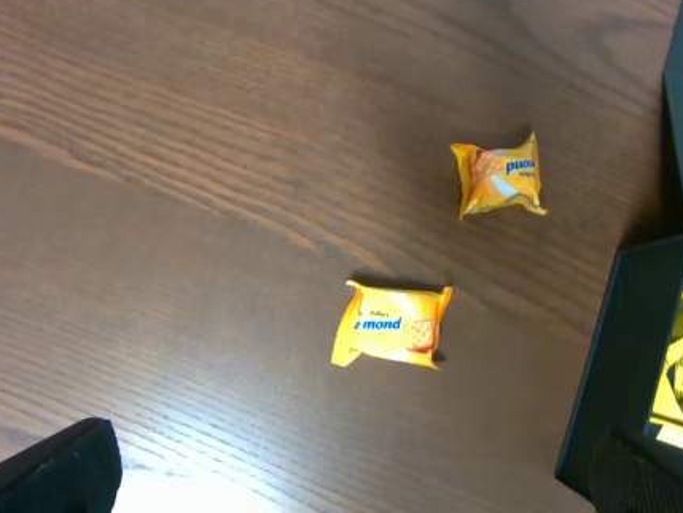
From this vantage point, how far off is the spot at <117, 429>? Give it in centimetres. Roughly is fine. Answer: Roughly 37 cm.
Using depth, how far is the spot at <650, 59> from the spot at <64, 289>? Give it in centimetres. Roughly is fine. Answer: I get 50 cm.
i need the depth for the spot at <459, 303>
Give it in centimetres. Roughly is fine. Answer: 39 cm or so.
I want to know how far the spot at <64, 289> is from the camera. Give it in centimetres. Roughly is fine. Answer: Looks like 38 cm.
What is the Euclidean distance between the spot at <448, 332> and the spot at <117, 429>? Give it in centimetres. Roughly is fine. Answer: Close to 25 cm.
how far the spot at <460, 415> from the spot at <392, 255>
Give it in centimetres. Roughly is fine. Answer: About 13 cm.
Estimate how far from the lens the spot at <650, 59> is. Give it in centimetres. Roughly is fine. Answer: Its depth is about 43 cm.
